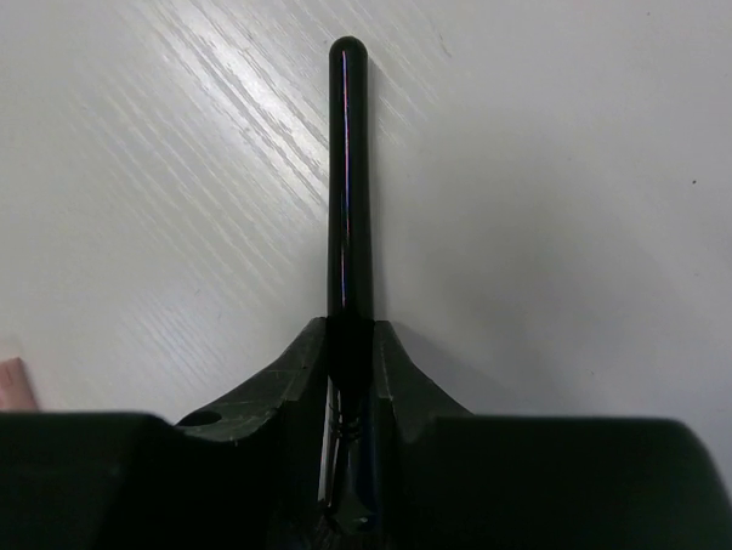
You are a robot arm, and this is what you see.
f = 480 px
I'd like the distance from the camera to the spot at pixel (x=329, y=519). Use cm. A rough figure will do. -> 15
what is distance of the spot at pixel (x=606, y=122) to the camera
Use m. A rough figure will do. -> 0.14
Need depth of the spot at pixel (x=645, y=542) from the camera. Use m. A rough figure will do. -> 0.03
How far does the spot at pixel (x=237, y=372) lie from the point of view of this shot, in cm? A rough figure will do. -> 16
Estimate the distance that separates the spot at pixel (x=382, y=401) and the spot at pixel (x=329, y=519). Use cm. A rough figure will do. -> 9
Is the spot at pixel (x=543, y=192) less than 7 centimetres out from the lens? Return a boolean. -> False
